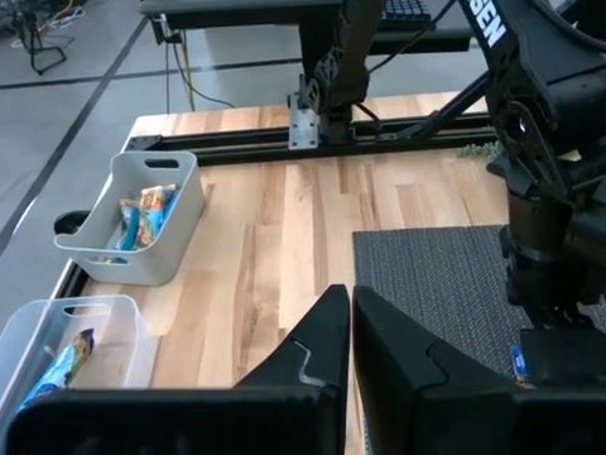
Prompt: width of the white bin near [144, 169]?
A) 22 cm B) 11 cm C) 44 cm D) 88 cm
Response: A

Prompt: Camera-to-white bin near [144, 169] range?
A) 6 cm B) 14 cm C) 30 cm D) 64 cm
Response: D

